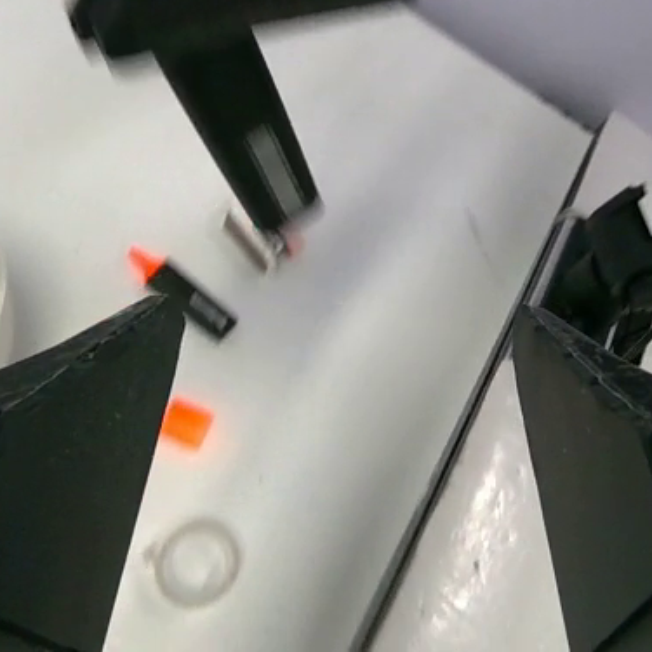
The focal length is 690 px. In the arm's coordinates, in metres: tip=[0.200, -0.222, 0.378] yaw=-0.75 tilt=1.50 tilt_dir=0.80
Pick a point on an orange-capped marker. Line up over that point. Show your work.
Orange-capped marker: pixel (186, 425)
Where the gripper would land: (181, 575)
Gap right in the picture ≈ -0.011 m
Gap up in the picture ≈ 0.096 m
Picture right, in the arm's axes = (cos(yaw), sin(yaw)) = (cos(-0.75), sin(-0.75)) = (0.732, -0.682)
Picture up, in the arm's axes = (-sin(yaw), cos(yaw)) = (0.682, 0.732)
Move = gap right * picture right + gap up * picture up = -0.011 * (0.732, -0.682) + 0.096 * (0.682, 0.732) = (0.057, 0.078) m
Goal = tip + move = (0.200, -0.222) + (0.057, 0.078) = (0.257, -0.144) m
Length of the move = sqrt(0.057^2 + 0.078^2) = 0.097 m
Already lined up (within 0.02 m)? 0.097 >= 0.02, so no
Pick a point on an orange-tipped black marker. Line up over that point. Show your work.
Orange-tipped black marker: pixel (159, 273)
Where the gripper would land: (181, 575)
Gap right in the picture ≈ -0.051 m
Gap up in the picture ≈ 0.205 m
Picture right, in the arm's axes = (cos(yaw), sin(yaw)) = (cos(-0.75), sin(-0.75)) = (0.732, -0.682)
Picture up, in the arm's axes = (-sin(yaw), cos(yaw)) = (0.682, 0.732)
Move = gap right * picture right + gap up * picture up = -0.051 * (0.732, -0.682) + 0.205 * (0.682, 0.732) = (0.102, 0.185) m
Goal = tip + move = (0.200, -0.222) + (0.102, 0.185) = (0.302, -0.037) m
Length of the move = sqrt(0.102^2 + 0.185^2) = 0.211 m
Already lined up (within 0.02 m)? 0.211 >= 0.02, so no
